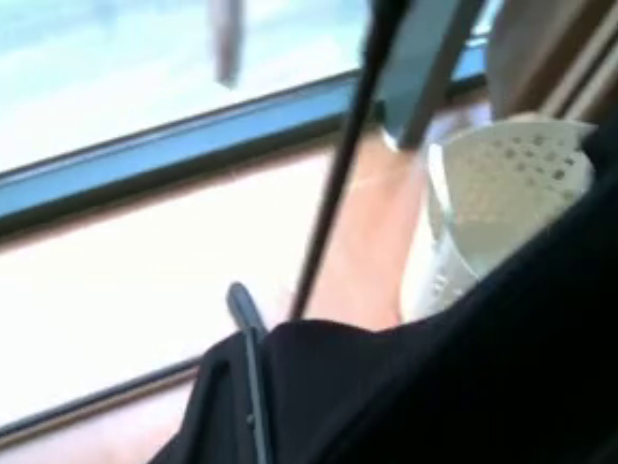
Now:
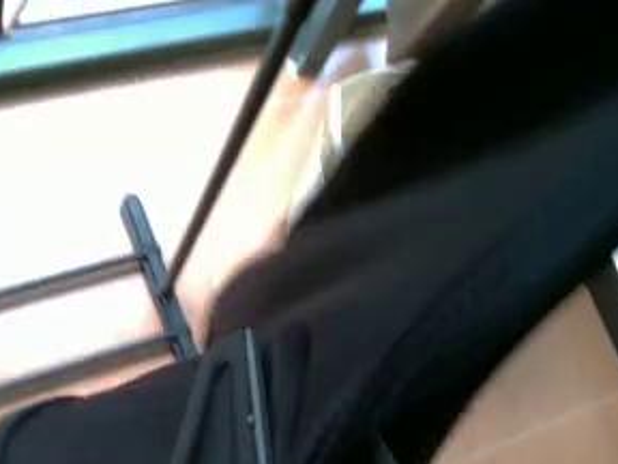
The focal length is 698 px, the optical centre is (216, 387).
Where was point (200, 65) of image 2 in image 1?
[297, 152]
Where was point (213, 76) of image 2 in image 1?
[311, 161]
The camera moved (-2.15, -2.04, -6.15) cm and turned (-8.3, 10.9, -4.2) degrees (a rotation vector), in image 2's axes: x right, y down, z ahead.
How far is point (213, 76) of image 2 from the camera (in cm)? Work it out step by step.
Same point in image 1: (311, 161)
Lens distortion: small
With the camera's turn undone = (311, 161) rotated by (8.3, -10.9, 4.2) degrees = (200, 49)
Shift in y = 49 - 76 = -27 px
Pixels from centre = 49 - 387 = -338 px
Depth = (focal length * move down - pixels from centre * move ahead) / shift = (698 * (-2.04) - (-338) * (-6.15)) / (-27) = (-1423.92 - 2078.7) / (-27) = -3502.62 / (-27) = 129.7 cm
